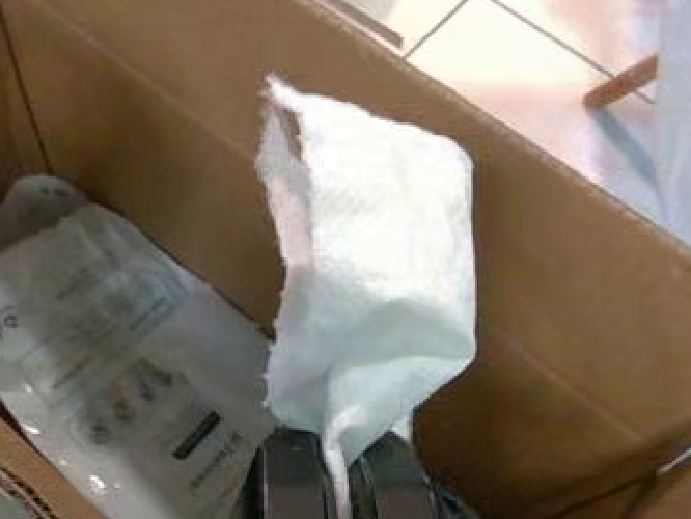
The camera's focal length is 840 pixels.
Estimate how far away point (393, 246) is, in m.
0.09
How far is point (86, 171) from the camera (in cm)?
55.1
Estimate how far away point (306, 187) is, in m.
0.09
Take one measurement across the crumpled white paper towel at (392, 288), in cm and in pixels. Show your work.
Real size ≈ 2.3 cm
Edges: (281, 293), (476, 286)
Apparent size = √((476 - 281)² + (293 - 286)²) = 195 px
